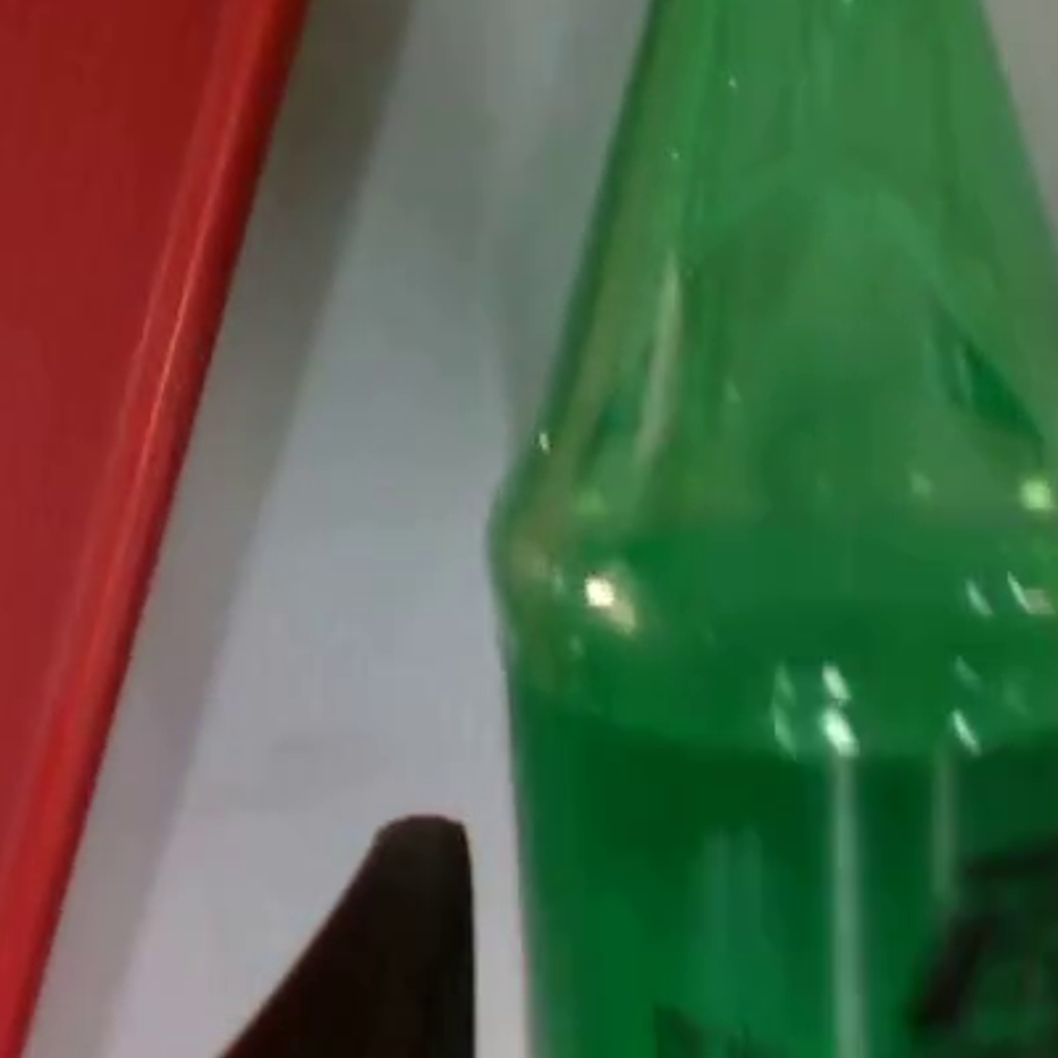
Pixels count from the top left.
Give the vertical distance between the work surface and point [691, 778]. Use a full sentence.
Point [691, 778] is 0.057 m above the work surface.
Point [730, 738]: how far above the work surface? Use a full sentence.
Point [730, 738] is 0.057 m above the work surface.
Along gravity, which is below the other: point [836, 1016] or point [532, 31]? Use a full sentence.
The one that's lower is point [532, 31].
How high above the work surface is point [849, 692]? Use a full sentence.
Point [849, 692] is 0.055 m above the work surface.
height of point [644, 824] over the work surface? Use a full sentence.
Point [644, 824] is 0.054 m above the work surface.
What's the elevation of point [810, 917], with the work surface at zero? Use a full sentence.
Measured up from the work surface, point [810, 917] is at 0.060 m.
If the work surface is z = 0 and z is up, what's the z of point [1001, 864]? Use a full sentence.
Point [1001, 864] is 0.058 m above the work surface.
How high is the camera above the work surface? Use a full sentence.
The lens's height over the work surface is 0.181 m.
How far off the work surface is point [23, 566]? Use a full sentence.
Relative to the work surface, the height of point [23, 566] is 0.000 m.
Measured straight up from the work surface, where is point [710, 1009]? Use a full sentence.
Relative to the work surface, the height of point [710, 1009] is 0.058 m.
